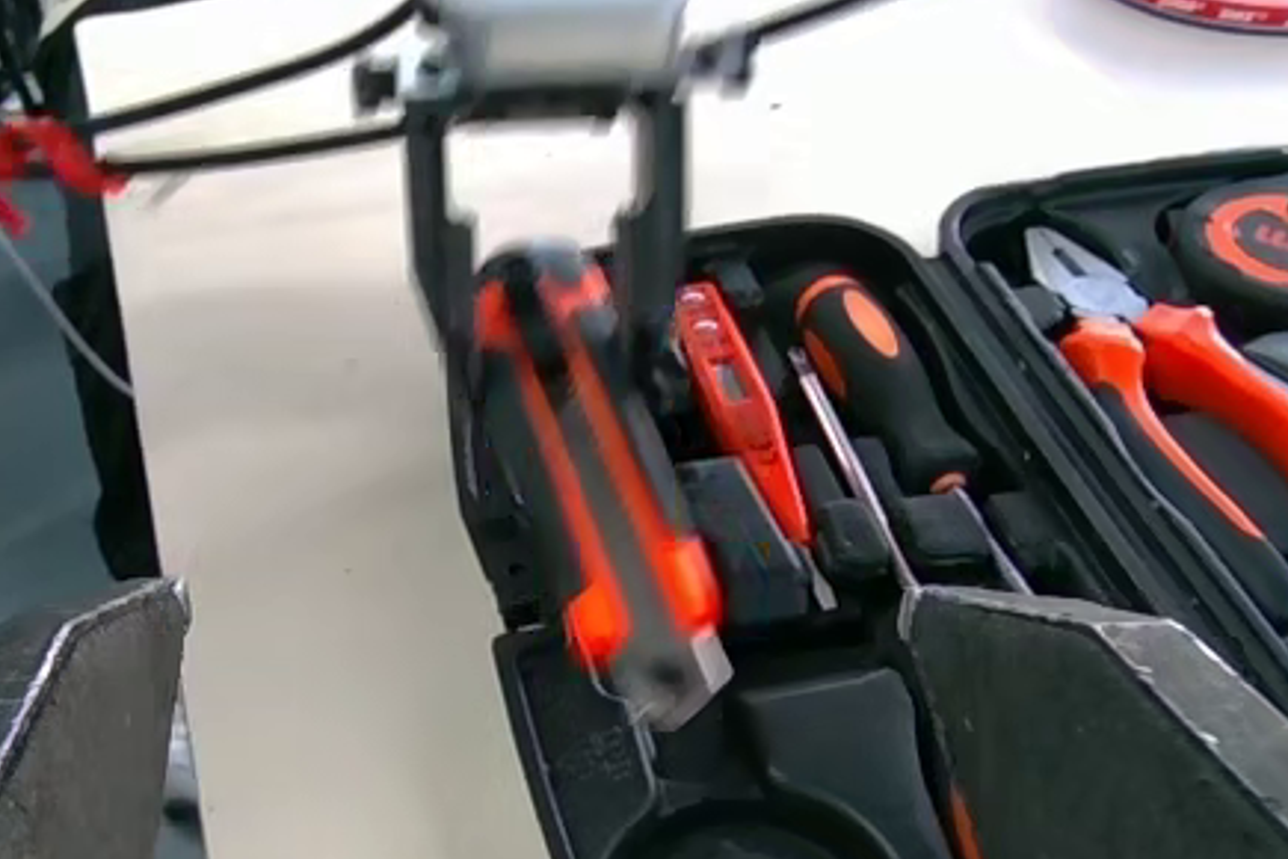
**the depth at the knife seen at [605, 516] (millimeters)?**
257 millimeters or so.

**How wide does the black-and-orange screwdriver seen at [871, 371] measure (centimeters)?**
2.4 centimeters wide.

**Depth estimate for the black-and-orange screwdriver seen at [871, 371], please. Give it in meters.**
0.303 meters, roughly.

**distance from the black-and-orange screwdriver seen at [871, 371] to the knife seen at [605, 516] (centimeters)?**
Just about 9.6 centimeters.

